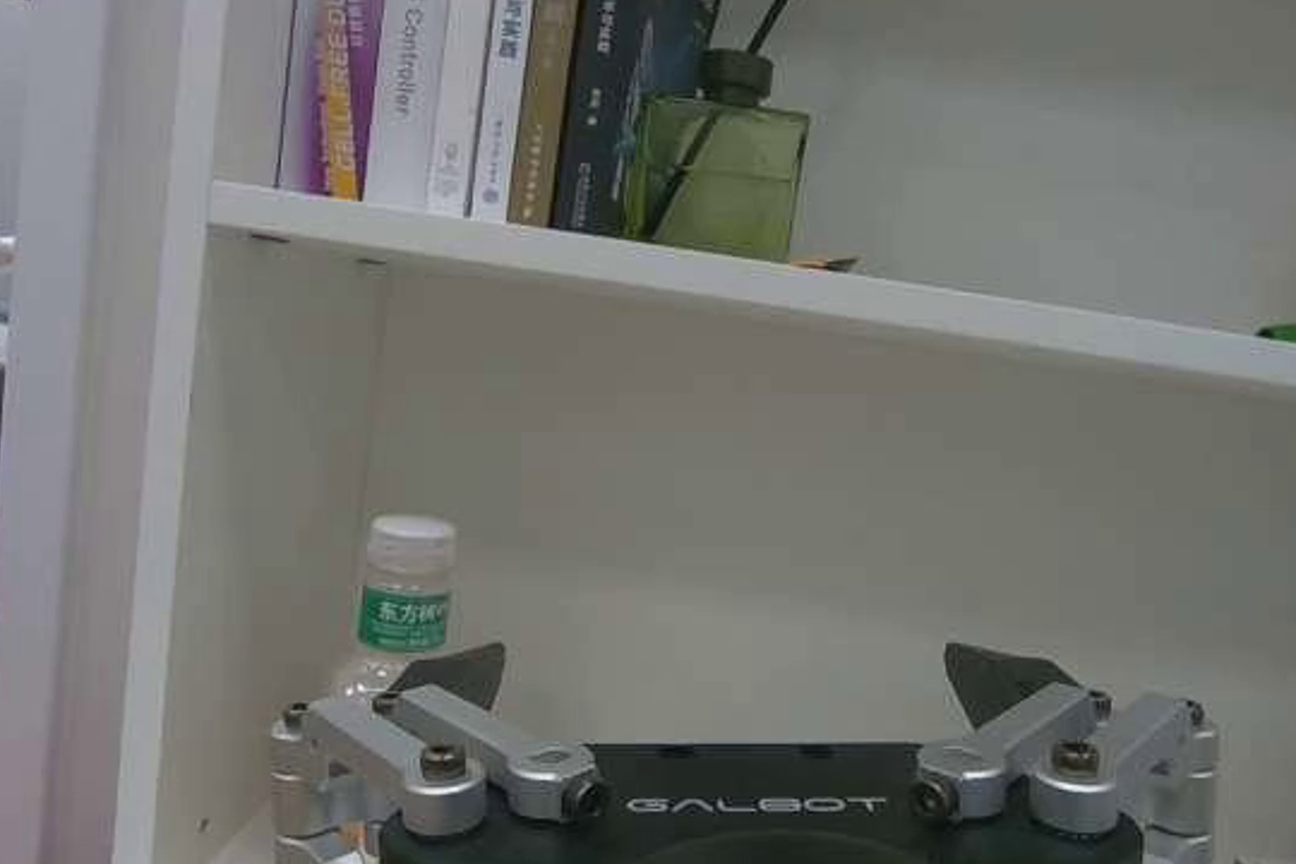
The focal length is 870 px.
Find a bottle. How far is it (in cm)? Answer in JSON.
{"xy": [411, 550], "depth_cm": 37.9}
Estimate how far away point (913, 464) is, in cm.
56.1
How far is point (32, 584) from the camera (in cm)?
58.3
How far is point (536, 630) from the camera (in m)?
0.58
